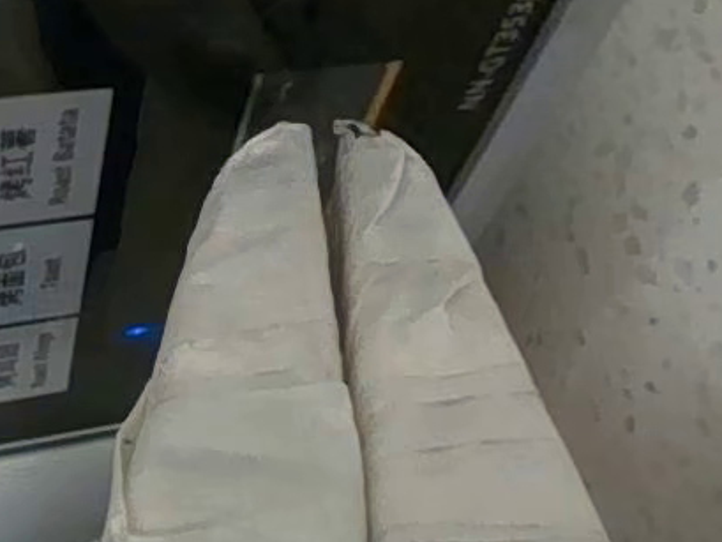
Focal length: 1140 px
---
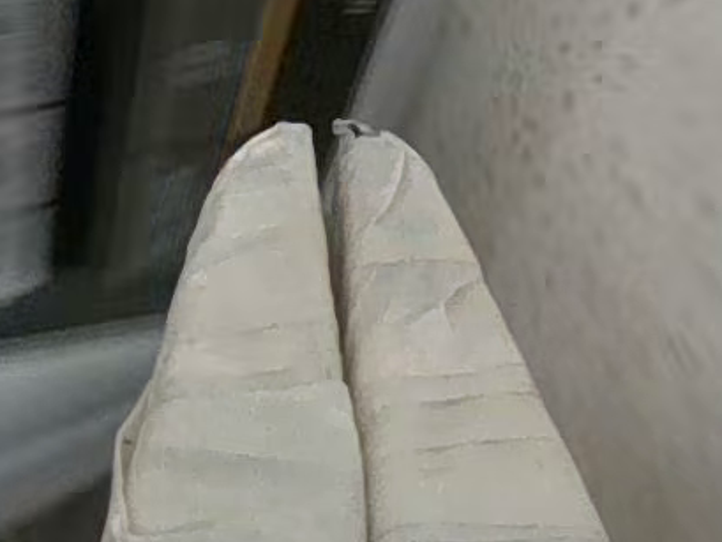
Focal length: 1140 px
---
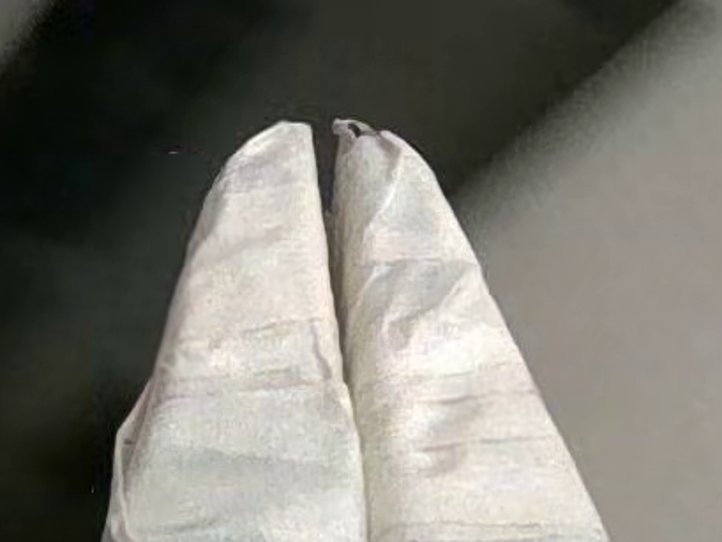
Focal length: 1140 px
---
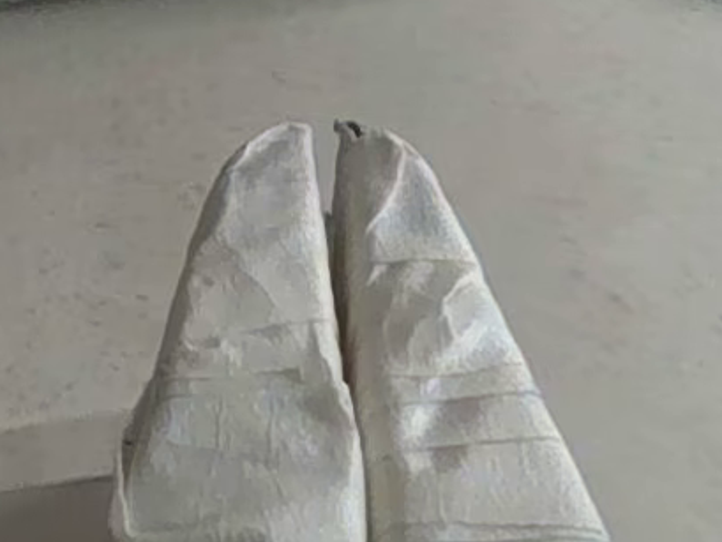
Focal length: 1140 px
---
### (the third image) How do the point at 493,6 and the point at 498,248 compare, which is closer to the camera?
the point at 493,6

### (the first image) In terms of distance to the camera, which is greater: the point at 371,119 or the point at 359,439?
the point at 371,119

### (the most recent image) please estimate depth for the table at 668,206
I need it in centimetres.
approximately 46.6 cm

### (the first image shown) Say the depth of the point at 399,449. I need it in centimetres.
approximately 9.1 cm

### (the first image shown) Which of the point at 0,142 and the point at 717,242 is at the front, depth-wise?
the point at 0,142

